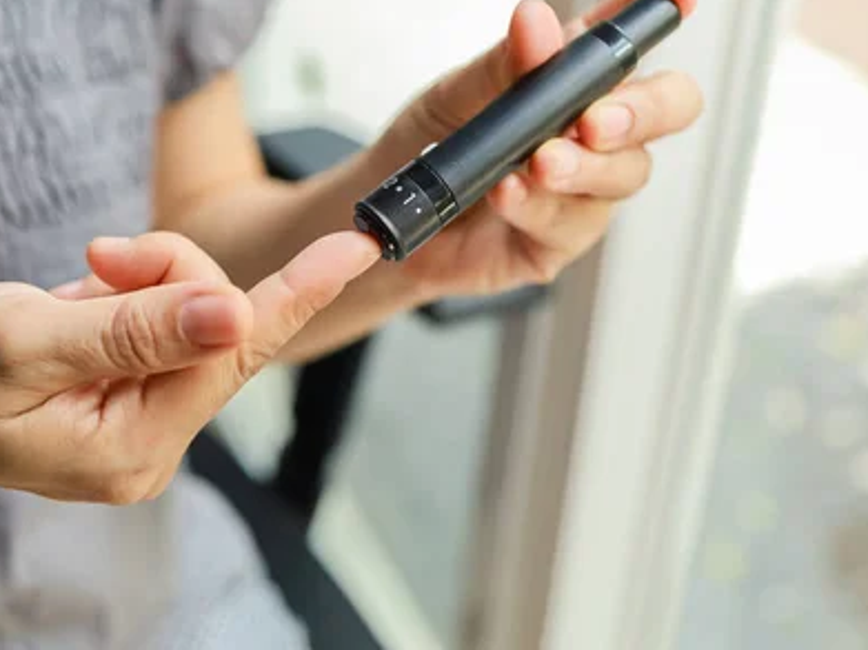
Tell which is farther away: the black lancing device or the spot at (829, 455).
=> The spot at (829, 455)
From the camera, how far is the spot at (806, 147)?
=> 63.2 cm
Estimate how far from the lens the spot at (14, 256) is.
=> 58.4 cm
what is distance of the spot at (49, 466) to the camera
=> 45.7 cm
